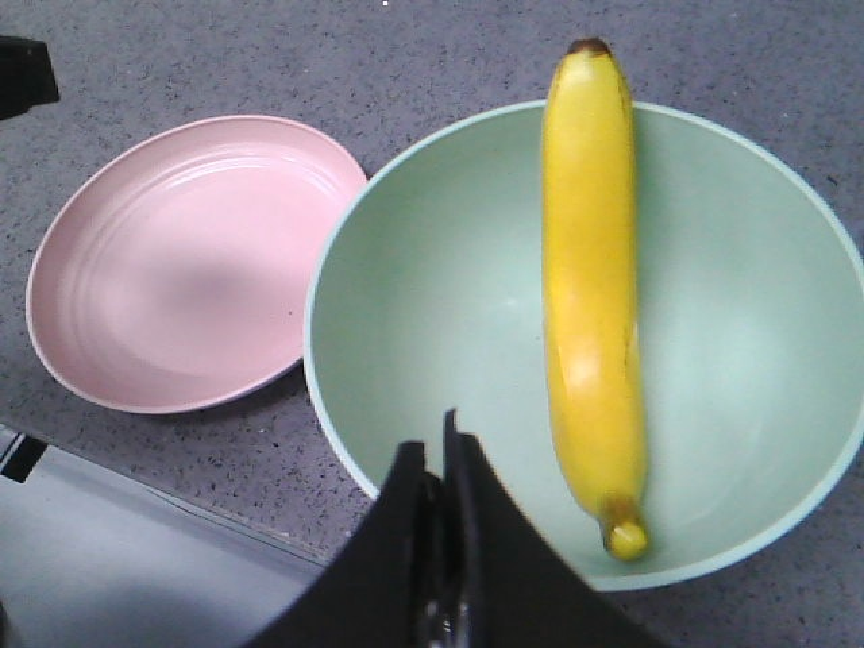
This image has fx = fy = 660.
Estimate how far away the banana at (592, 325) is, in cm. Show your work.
True size ~ 18.3 cm
Endpoints: (581, 41), (600, 524)
Size in the image = sqrt((600 - 581)**2 + (524 - 41)**2) = 483 px
Depth = focal length * true size / size in the image = 660 * 18.3 / 483 = 25.0 cm
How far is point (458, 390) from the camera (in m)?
0.310
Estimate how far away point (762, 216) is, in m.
0.268
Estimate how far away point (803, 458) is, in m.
0.216
